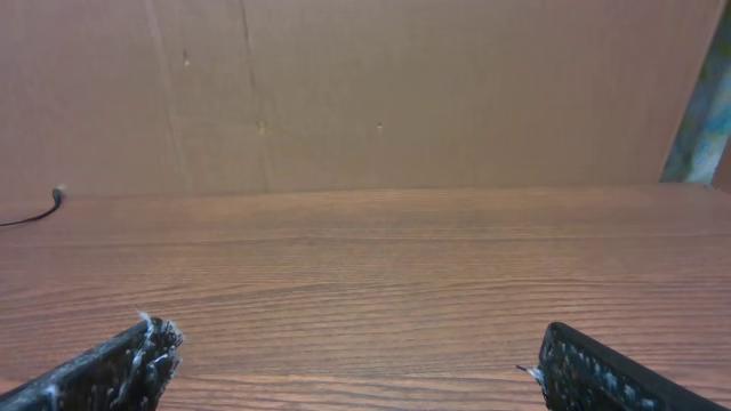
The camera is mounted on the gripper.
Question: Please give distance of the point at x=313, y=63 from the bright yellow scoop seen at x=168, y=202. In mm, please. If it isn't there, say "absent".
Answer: absent

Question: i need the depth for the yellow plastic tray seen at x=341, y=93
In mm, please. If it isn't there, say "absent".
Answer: absent

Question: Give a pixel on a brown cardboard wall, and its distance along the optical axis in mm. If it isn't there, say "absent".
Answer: x=366, y=93, 574 mm

